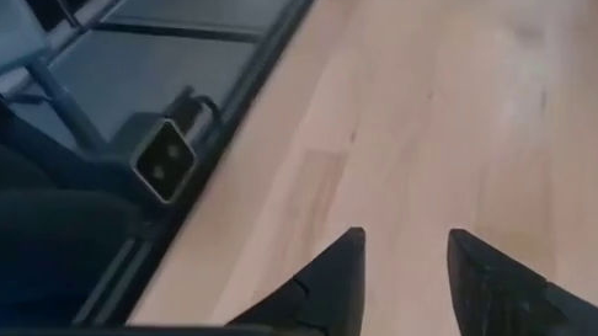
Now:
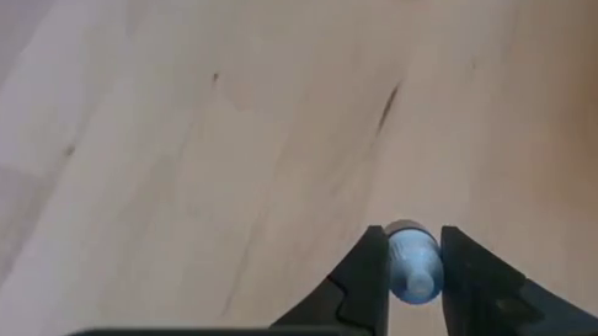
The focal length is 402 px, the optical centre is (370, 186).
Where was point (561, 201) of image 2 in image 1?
out of view
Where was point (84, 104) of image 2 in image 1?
[354, 116]
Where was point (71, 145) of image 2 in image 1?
[352, 136]
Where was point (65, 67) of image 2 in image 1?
[338, 100]
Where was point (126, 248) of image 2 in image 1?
[402, 183]
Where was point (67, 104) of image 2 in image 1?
[343, 116]
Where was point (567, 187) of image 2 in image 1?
out of view
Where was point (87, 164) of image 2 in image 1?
[365, 144]
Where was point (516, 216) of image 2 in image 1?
out of view
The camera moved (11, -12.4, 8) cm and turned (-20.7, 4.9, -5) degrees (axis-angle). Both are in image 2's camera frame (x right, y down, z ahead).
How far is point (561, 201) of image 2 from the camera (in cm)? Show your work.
Same point in image 1: out of view, so can't triangulate
Estimated depth ≈ 19.2 cm
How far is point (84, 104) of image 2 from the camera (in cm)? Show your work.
Same point in image 1: (354, 116)
Lens distortion: small
With the camera's turn undone = (354, 116) rotated by (20.7, -4.9, 5) degrees = (328, -56)
Disparity in x = 328 - 84 = 244 px
Pixels from centre = 328 - 370 = -42 px
Depth = (focal length · move right - pixels from centre · move ahead) / disparity = (402 · 11 - (-42) · 8) / 244 = (4422 - (-336)) / 244 = 4758 / 244 = 19.5 cm
